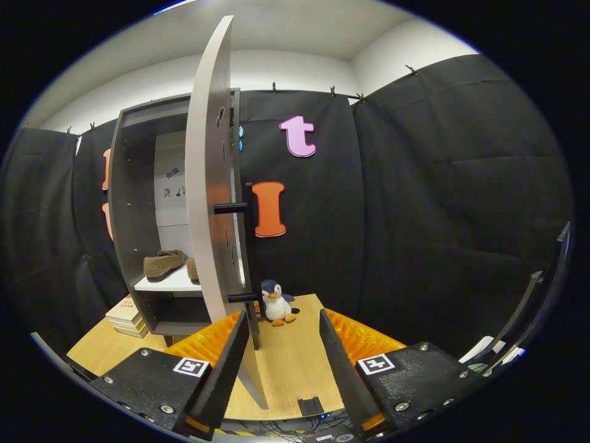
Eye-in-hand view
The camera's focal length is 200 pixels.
Between the plush penguin @ (276, 301) and the shoe cabinet @ (131, 203), what's the distance?
69.6 centimetres

Give the depth of the table @ (288, 363) relative to the camera.
47.2 centimetres

Estimate how far from the lens the white shelf @ (171, 283) is.
46.2 centimetres

camera to the shoe cabinet @ (131, 203) distance pls
47.9 centimetres

What is the depth value of the plush penguin @ (276, 301)?
77.6 centimetres

Let me know the depth of point (266, 249).
105.1 centimetres

point (338, 189) further from lens than point (277, 304)
yes

